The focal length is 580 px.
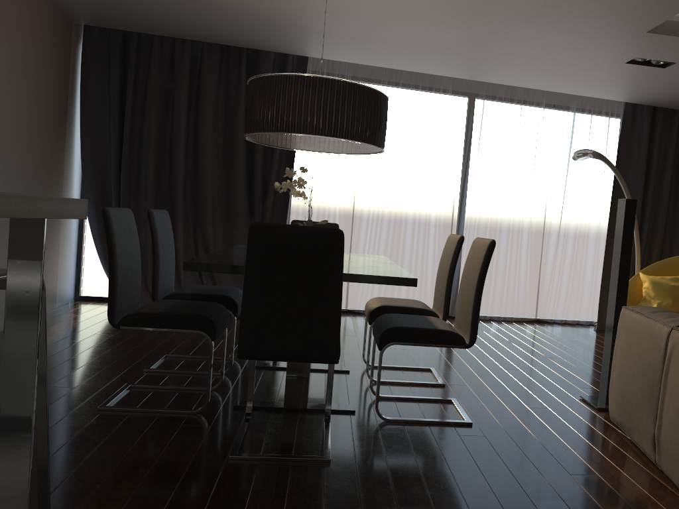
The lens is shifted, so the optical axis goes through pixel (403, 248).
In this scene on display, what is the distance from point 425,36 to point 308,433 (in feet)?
10.7

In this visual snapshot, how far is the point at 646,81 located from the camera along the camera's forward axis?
212 inches

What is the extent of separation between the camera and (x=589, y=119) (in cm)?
665

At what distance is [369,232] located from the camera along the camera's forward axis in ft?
20.3

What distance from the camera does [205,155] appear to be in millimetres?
5574

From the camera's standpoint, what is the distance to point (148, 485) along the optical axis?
2.08 m

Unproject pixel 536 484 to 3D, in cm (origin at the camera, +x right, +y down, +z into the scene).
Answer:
(54, 95, 236)

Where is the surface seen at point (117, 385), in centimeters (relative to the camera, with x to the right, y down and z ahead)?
(-155, 74, 316)

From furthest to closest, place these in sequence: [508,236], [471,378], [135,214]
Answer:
[508,236]
[135,214]
[471,378]

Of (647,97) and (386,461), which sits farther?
(647,97)

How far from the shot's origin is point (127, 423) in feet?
8.64

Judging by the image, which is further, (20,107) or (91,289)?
(91,289)

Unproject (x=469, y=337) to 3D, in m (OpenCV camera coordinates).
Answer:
(0.34, 0.46, 3.00)

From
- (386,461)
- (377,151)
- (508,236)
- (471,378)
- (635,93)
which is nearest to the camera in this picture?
(386,461)

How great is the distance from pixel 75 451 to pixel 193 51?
4.28 metres

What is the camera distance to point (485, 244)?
10.00 ft

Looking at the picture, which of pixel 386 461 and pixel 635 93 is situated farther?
pixel 635 93

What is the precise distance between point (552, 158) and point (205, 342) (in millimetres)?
4260

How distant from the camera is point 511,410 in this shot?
3315mm

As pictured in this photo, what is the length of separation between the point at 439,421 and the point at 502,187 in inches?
157

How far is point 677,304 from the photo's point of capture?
4883 millimetres

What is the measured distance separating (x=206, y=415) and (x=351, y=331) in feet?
8.19

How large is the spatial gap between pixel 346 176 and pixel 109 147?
226 cm
